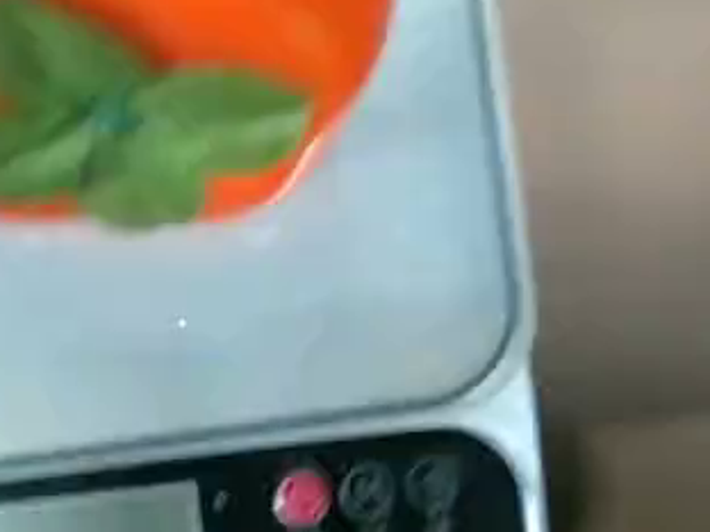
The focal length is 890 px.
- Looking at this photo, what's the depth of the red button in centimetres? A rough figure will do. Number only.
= 20
